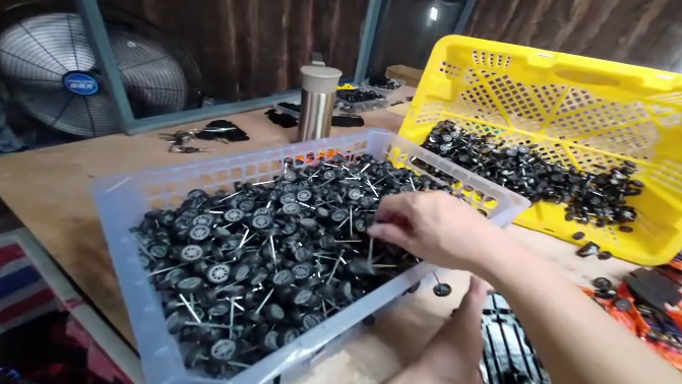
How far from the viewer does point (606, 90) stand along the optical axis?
49.8 centimetres

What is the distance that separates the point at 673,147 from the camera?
48.2 centimetres

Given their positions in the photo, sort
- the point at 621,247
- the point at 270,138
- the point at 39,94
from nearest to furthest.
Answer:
the point at 621,247 < the point at 270,138 < the point at 39,94

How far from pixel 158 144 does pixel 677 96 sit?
35.74 inches

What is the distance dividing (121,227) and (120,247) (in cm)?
4.4

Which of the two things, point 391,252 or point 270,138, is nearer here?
point 391,252

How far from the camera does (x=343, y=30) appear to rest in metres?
1.844

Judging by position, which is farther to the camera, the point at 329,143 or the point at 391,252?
the point at 329,143

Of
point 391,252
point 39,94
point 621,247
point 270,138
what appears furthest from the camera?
point 39,94

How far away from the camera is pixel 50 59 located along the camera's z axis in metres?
0.772

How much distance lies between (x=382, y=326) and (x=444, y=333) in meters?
0.095

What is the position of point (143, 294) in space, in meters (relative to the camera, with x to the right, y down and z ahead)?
(-0.136, 0.092, 0.259)

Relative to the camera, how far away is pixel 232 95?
162.7cm

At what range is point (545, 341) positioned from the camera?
0.197 meters

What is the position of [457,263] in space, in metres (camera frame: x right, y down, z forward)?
(0.085, 0.066, 0.234)

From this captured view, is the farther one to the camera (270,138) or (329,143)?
(270,138)

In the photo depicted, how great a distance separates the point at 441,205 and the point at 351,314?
0.125 m

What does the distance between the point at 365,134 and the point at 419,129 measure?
0.375 feet

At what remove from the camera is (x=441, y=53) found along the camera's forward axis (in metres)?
0.466

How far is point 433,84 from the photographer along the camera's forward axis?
19.95 inches

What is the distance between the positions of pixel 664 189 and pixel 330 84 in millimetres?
627

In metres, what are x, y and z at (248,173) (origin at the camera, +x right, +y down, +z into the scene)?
(-0.126, -0.038, 0.456)

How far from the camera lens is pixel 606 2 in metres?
1.255
